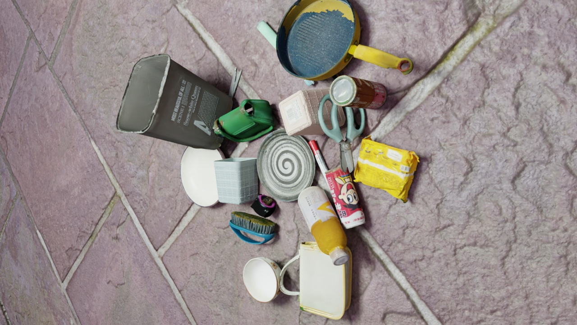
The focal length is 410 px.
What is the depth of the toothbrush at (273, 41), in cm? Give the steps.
Edge pixels: (258, 22), (313, 84)
True span across the view ≈ 19.9 cm
Apparent span = √((313 − 258)² + (84 − 22)²) = 83 px
Distance from the camera = focal length × true span ÷ apparent span = 410 × 19.9 ÷ 83 = 98.3 cm
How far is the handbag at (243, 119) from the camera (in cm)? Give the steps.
Edge pixels: (216, 133), (270, 105)
True span across the view ≈ 15.2 cm
Apparent span = √((270 − 216)² + (133 − 105)²) = 61 px
Distance from the camera = focal length × true span ÷ apparent span = 410 × 15.2 ÷ 61 = 102.2 cm
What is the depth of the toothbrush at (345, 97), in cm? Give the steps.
Edge pixels: (338, 77), (360, 134)
True span across the view ≈ 13.7 cm
Apparent span = √((360 − 338)² + (134 − 77)²) = 61 px
Distance from the camera = focal length × true span ÷ apparent span = 410 × 13.7 ÷ 61 = 92.1 cm
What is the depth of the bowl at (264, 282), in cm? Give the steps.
Edge pixels: (261, 257), (261, 302)
True span across the view ≈ 11.7 cm
Apparent span = 302 − 257 = 45 px
Distance from the camera = focal length × true span ÷ apparent span = 410 × 11.7 ÷ 45 = 106.6 cm
